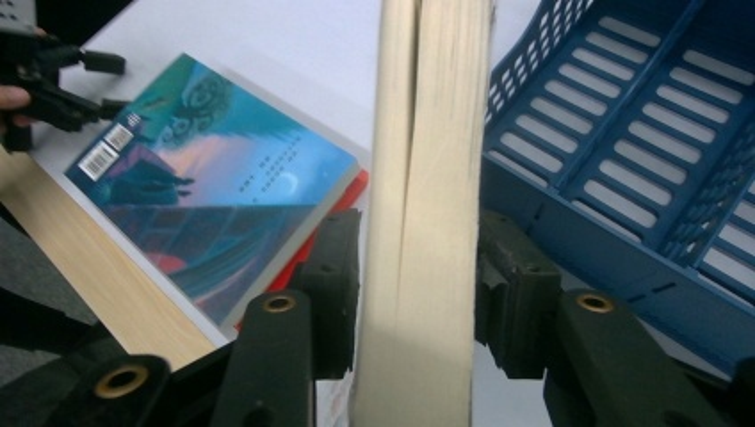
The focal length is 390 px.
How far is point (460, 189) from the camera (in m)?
0.072
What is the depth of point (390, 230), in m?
0.073
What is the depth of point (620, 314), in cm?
6.7
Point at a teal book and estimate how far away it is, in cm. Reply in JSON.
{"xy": [212, 178], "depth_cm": 33.6}
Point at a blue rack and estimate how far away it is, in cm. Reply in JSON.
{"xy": [620, 148], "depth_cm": 33.1}
